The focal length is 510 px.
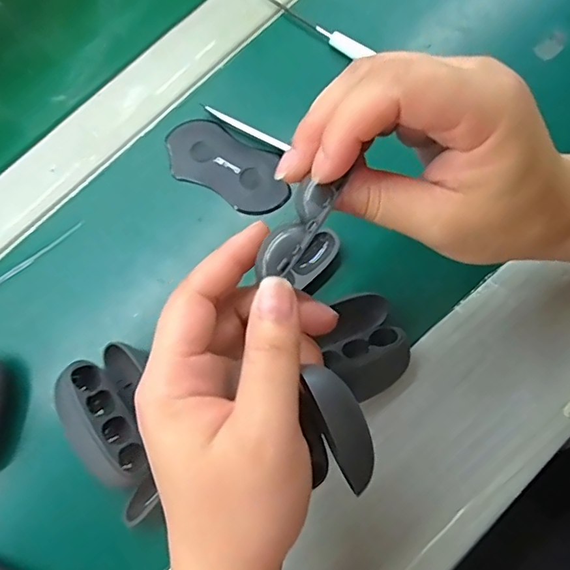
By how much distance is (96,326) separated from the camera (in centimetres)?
29.7

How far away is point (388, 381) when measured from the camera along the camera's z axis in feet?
0.880

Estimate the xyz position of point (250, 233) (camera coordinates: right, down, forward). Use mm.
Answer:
(-14, -21, 205)

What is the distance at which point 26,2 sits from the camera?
1.366ft

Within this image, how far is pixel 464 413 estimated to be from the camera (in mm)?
283

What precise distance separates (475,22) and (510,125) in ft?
0.655

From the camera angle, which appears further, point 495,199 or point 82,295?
point 82,295

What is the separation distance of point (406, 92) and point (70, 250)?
22.2cm

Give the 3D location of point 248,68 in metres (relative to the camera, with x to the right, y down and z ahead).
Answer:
(-0.023, -0.138, 0.326)

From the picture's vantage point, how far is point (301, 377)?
18.2cm

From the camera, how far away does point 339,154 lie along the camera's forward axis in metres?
0.182

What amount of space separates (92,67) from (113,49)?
0.024 m

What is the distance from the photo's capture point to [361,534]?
271 millimetres

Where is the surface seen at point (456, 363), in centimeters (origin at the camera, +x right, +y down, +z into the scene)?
(9.6, 4.4, 28.6)

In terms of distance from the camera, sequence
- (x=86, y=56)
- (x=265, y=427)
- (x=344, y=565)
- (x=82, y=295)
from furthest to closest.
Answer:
(x=86, y=56) > (x=82, y=295) > (x=344, y=565) > (x=265, y=427)

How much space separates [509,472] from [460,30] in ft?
0.883

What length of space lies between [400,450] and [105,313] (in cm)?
18.4

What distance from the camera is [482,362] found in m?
0.285

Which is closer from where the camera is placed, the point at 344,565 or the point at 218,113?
the point at 344,565

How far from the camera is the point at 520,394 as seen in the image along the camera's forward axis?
0.281 metres

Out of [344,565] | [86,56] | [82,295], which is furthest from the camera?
[86,56]

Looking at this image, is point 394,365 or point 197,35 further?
point 197,35
